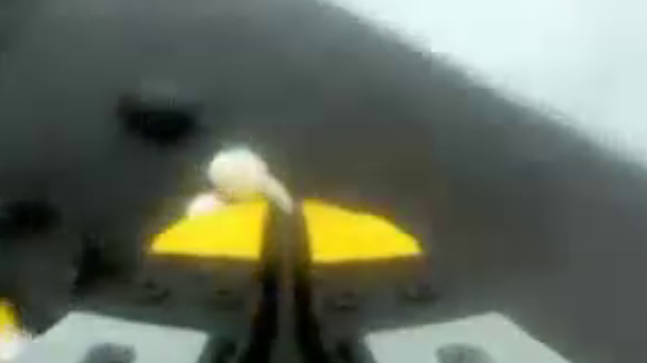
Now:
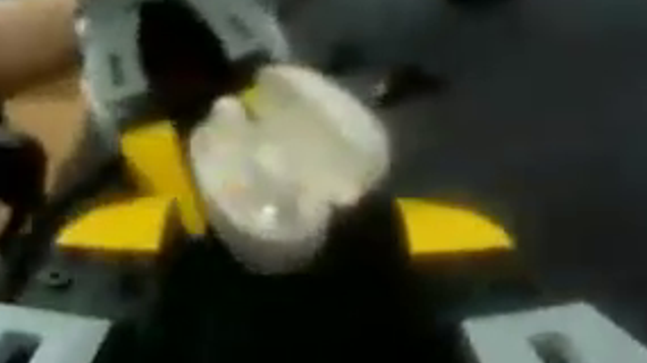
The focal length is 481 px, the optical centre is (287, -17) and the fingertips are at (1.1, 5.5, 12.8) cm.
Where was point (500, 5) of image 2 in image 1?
[176, 145]
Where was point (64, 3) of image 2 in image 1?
out of view
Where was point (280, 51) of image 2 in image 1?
out of view
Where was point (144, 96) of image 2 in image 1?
out of view
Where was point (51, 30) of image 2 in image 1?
out of view
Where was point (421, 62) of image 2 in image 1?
[105, 231]
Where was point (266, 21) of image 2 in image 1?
out of view
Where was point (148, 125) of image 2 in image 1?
out of view
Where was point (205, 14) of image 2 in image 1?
out of view
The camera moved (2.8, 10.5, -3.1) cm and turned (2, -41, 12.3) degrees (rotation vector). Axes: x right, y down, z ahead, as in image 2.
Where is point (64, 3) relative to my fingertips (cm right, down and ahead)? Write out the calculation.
Match in image 1: out of view, so can't triangulate
Depth: about 31.6 cm
Right of the camera: about -15.9 cm
Down from the camera: about 1.4 cm
Offset = (right, down, depth) - fingertips = (-15.9, 1.4, 31.6) - (1.1, 5.5, 12.8) = (-17.0, -4.1, 18.8) cm
Between the fingers? no
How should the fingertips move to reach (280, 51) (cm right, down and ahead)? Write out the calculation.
Match in image 1: out of view, so can't triangulate
Depth: about 20.9 cm
Right of the camera = (x - centre x) * depth / focal length = (280 - 287) * 20.9 / 481 = -0.3 cm
Down from the camera = (y - centre y) * depth / focal length = (51 - (-17)) * 20.9 / 481 = 3.0 cm
Offset = (right, down, depth) - fingertips = (-0.3, 3.0, 20.9) - (1.1, 5.5, 12.8) = (-1.4, -2.5, 8.1) cm
Between the fingers? no
